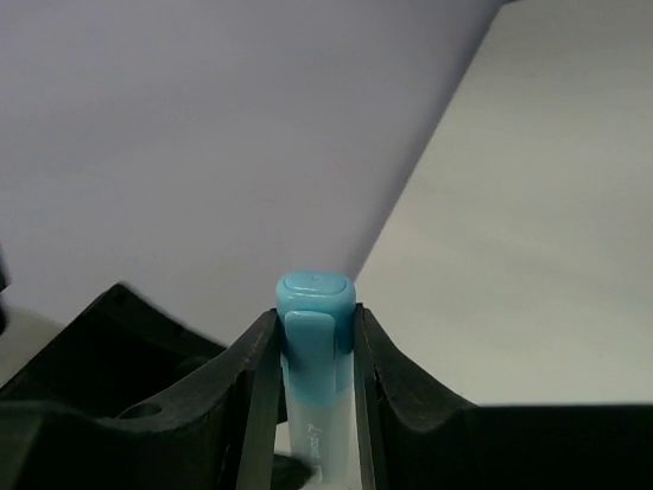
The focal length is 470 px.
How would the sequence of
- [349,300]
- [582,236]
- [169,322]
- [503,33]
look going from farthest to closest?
[503,33] > [582,236] > [169,322] > [349,300]

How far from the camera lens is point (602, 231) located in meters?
0.436

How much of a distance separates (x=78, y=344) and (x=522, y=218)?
0.453 metres

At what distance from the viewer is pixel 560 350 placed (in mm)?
418

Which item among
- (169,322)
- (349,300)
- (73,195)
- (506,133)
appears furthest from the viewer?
(506,133)

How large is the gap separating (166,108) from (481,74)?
44.0 cm

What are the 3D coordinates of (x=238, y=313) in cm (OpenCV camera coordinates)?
(-12.5, 9.7, 66.2)

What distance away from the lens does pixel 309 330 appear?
0.433ft

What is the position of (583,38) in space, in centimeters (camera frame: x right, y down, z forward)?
(30.8, -24.7, 55.8)

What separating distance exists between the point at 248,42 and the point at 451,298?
0.399m

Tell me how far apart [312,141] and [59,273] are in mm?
357

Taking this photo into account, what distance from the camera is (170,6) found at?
0.541 metres

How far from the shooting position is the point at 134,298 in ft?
0.757

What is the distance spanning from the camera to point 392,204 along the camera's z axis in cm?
73.6

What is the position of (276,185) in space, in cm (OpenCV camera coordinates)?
(-6.9, -8.0, 64.5)

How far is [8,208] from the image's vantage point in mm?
506

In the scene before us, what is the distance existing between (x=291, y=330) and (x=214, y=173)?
19.80 inches

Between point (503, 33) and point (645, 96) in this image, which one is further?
point (503, 33)

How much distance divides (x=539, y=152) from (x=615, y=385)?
275 mm

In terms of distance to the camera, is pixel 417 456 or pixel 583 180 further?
pixel 583 180

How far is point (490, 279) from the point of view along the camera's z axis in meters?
0.512

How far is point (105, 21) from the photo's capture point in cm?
51.6
